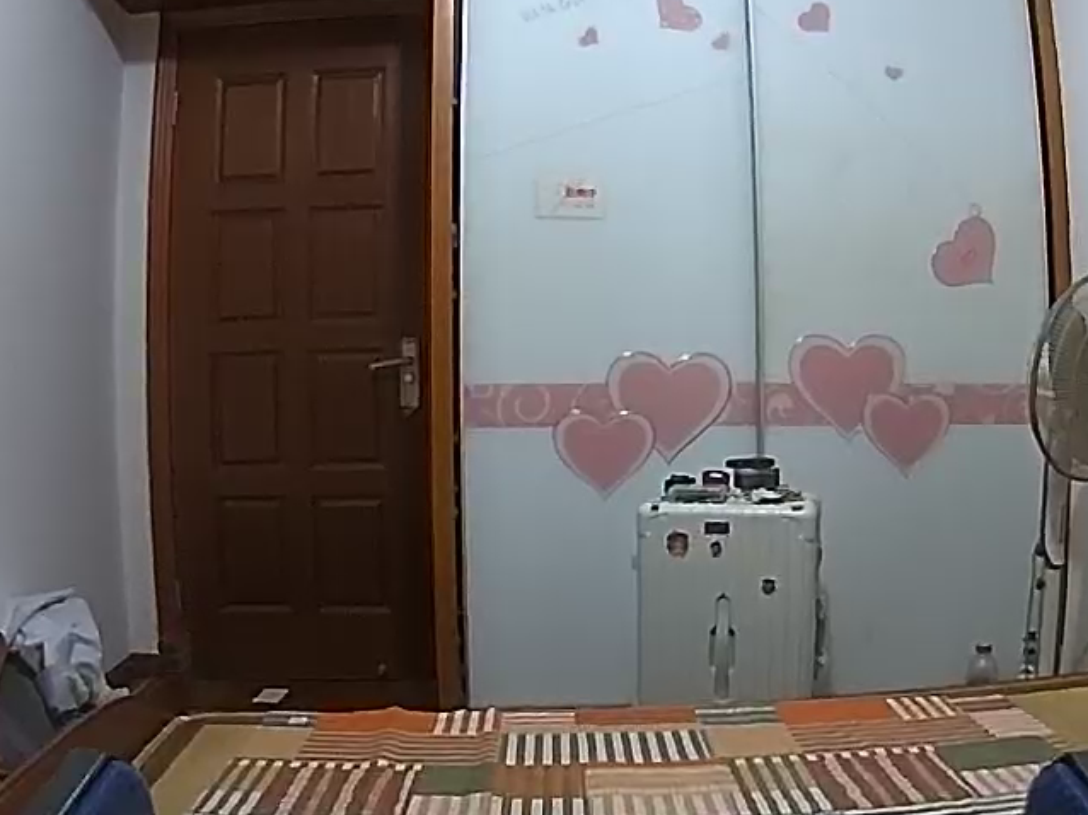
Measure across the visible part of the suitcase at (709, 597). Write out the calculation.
Real size: about 36.2 cm
Edge pixels: (636, 597), (819, 597)
Size in pixels = 819 - 636 = 183 px
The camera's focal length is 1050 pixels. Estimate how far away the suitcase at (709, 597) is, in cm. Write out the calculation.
Distance from the camera = focal length * real size / size in pixels = 1050 * 36.2 / 183 = 207.7 cm
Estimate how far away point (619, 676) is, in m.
2.428
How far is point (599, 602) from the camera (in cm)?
242.1
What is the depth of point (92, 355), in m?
2.677
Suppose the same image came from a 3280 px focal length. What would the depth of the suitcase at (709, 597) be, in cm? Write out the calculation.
Distance from the camera = focal length * real size / size in pixels = 3280 * 36.2 / 183 = 648.8 cm
